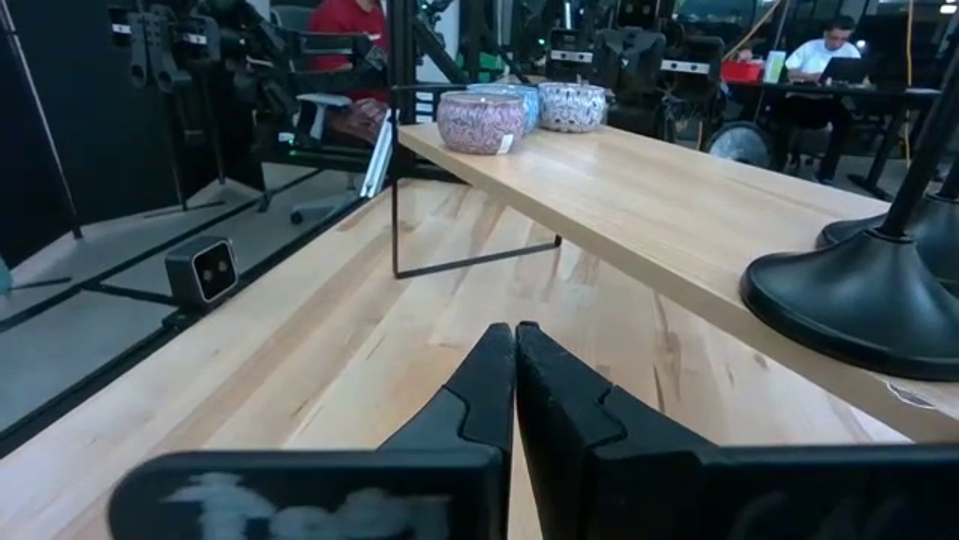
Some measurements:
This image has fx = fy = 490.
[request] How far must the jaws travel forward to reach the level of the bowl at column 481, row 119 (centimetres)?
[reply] about 24.0 centimetres
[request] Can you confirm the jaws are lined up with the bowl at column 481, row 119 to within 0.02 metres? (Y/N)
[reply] N
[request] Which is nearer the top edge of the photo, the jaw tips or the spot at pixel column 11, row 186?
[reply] the spot at pixel column 11, row 186
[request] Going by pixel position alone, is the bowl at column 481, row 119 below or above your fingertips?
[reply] above
